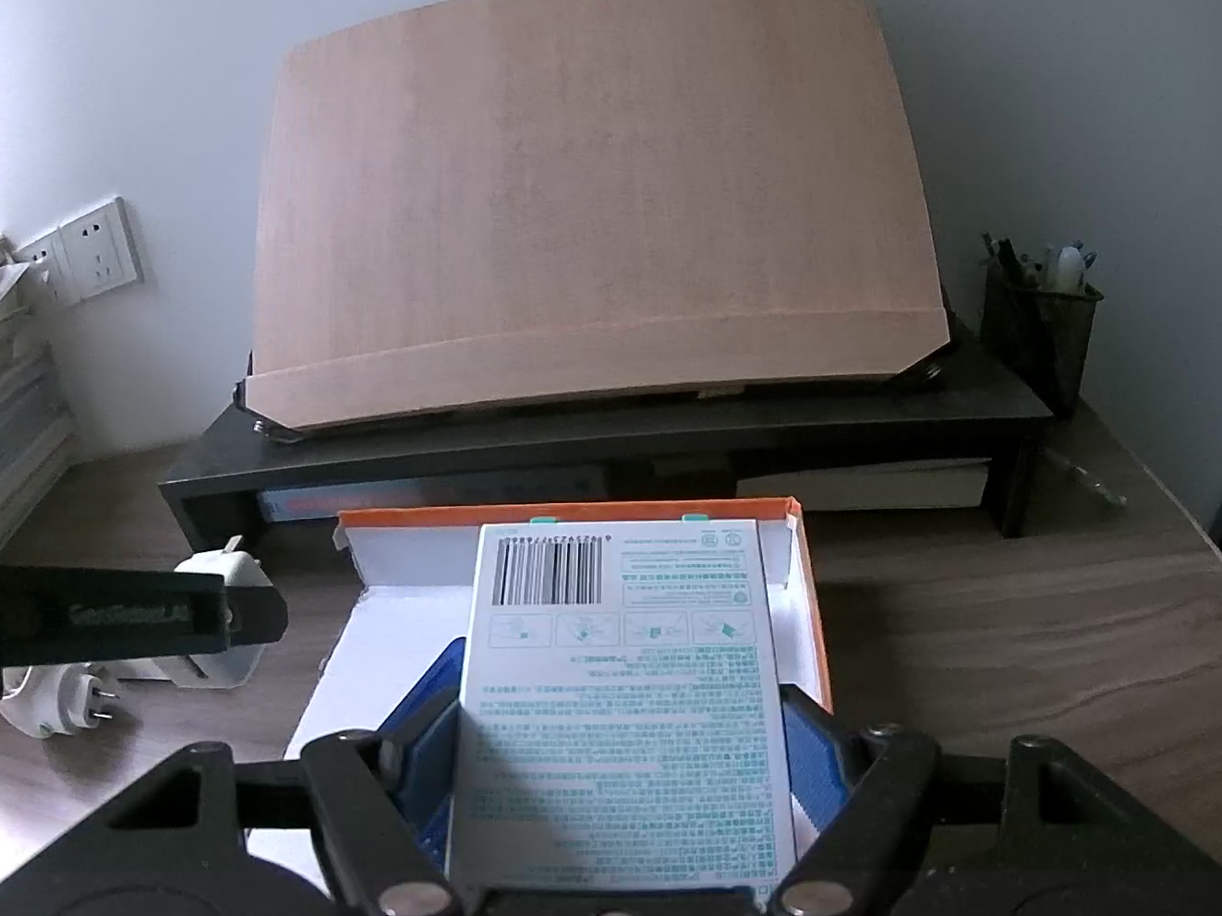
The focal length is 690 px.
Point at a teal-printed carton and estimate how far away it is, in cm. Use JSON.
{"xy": [621, 701], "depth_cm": 13.0}
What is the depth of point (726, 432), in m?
0.308
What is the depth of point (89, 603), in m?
0.102
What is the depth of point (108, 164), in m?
0.412
